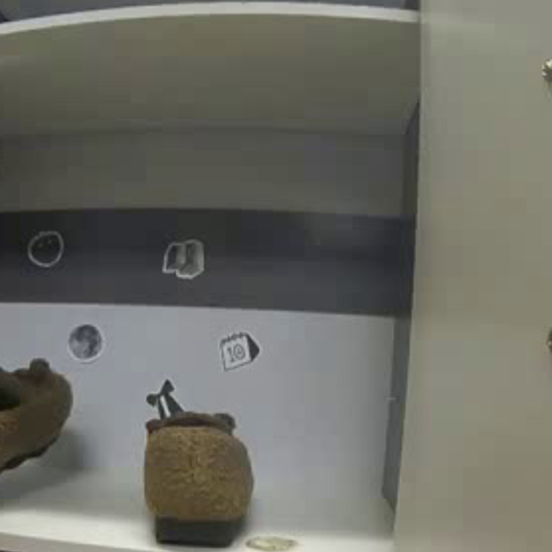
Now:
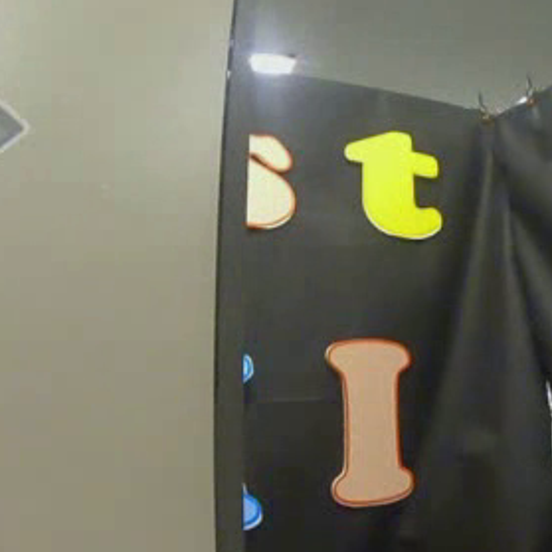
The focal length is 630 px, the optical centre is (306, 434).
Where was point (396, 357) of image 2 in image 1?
out of view
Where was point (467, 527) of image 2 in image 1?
out of view
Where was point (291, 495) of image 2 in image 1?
hidden
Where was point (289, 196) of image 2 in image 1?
hidden
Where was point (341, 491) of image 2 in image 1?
hidden
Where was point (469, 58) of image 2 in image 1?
out of view
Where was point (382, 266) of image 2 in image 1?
hidden
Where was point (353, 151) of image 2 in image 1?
hidden
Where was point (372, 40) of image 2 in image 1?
hidden
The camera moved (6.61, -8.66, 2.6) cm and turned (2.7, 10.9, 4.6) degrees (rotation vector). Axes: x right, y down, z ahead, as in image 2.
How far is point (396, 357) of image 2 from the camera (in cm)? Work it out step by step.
In image 1: out of view, so can't triangulate
Depth by eye ≈ 111.4 cm
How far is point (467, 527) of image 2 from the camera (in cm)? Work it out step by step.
In image 1: out of view, so can't triangulate
Depth by eye ≈ 113.4 cm
